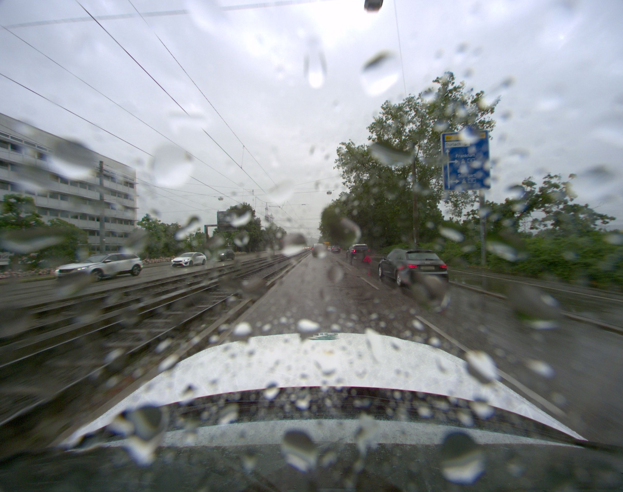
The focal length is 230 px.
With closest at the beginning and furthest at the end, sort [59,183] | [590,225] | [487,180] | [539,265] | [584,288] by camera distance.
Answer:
[584,288]
[539,265]
[487,180]
[590,225]
[59,183]

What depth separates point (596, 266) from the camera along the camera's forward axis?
25.7ft

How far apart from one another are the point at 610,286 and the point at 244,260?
2944cm

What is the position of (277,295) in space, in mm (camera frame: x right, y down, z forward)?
(-1152, 1499, 6979)

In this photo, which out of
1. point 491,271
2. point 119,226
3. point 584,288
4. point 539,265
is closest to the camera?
point 584,288

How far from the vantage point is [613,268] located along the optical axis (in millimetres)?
7443

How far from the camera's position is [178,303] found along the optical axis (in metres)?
7.10

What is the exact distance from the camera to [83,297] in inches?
325

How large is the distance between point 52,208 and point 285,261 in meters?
52.0

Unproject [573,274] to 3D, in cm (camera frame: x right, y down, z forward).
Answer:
(960, 109, 870)

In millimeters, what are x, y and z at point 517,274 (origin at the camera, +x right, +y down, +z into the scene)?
(8825, 1308, 10182)

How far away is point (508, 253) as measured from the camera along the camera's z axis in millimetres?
11372

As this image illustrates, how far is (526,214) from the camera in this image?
18.5 meters

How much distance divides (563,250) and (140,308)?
49.8ft

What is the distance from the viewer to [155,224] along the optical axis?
3172 cm

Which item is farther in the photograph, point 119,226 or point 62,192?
point 119,226

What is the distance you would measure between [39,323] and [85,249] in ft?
139

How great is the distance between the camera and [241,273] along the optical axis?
14718 millimetres

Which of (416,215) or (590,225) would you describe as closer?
(590,225)

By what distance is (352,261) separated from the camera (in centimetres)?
1975

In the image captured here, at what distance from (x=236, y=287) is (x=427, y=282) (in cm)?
745

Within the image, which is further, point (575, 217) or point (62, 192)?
point (62, 192)

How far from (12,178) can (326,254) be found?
5501 cm
